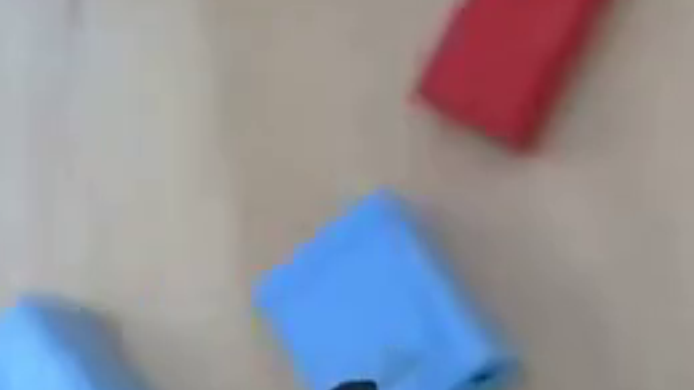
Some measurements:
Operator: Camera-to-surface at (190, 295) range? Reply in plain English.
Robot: Approximately 279 mm.
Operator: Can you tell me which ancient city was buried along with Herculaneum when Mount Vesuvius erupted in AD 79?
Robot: Pompeii
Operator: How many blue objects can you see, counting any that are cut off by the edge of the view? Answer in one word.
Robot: Two
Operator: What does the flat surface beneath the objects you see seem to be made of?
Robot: It looks like pale wood or a wood-effect material, though the view is blurry.
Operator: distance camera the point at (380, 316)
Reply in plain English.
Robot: Estimated at 219 mm.
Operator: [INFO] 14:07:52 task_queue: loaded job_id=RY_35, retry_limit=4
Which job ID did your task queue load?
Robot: The job ID that was loaded is RY_35.
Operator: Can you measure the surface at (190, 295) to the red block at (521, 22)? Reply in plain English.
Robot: That's roughly 130 mm.
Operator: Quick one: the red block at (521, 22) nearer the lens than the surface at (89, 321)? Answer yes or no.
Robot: Yes.
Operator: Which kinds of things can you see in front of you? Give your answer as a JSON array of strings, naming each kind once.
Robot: ["red block", "blue block", "tan surface"]
